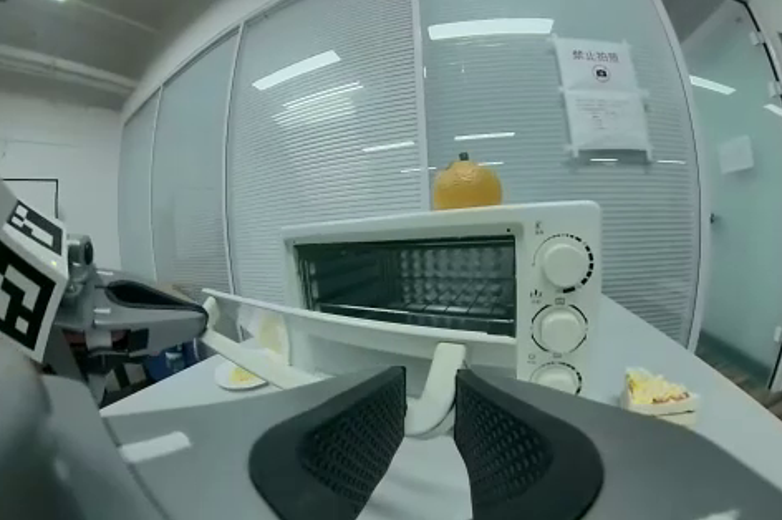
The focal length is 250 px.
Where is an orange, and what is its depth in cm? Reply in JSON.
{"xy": [466, 182], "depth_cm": 30.8}
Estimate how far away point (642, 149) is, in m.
0.698
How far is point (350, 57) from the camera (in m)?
0.879
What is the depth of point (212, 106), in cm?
106.2
